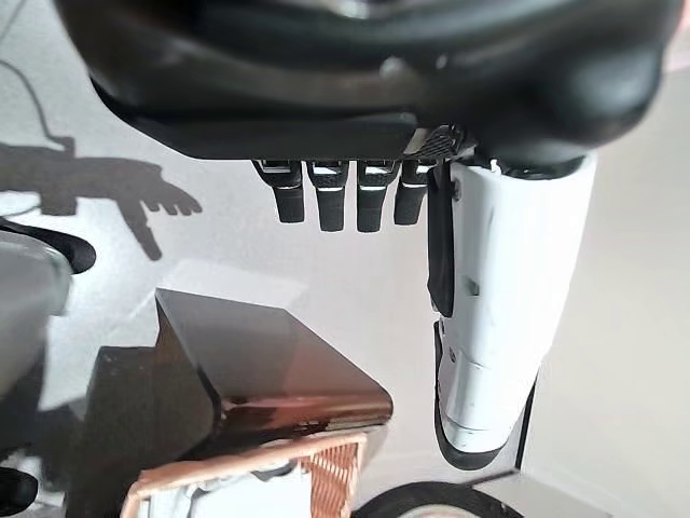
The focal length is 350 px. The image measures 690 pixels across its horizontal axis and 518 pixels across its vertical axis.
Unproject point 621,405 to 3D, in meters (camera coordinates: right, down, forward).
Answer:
(1.017, 0.571, 1.302)

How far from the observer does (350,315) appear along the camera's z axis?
3.016 ft

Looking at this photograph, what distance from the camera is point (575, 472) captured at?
1.403m

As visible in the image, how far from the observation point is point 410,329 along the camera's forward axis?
107.9cm

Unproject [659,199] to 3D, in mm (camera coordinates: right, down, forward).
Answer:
(1148, -207, 1287)

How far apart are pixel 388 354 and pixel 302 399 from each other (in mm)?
659

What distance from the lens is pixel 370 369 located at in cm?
98.1

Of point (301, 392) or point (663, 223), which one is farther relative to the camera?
point (663, 223)

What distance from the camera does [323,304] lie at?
0.861 m

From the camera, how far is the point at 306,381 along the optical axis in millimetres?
442

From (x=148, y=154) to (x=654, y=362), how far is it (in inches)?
65.73

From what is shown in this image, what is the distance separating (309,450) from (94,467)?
1.497ft

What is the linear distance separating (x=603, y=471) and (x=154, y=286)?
1692 millimetres

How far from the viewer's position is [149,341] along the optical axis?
0.611 meters

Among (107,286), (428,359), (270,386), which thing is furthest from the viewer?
(428,359)

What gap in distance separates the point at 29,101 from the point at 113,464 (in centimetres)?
58.9

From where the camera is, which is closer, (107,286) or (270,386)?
(270,386)

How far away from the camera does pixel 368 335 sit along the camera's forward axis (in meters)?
0.966

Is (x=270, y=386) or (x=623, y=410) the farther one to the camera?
(x=623, y=410)

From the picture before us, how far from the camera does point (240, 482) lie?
0.332 m

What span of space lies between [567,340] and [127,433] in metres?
1.584

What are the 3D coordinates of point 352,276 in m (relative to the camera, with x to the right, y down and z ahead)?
(-0.004, 0.060, 0.912)

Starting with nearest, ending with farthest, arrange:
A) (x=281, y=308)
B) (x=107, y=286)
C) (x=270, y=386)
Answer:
(x=270, y=386) < (x=107, y=286) < (x=281, y=308)
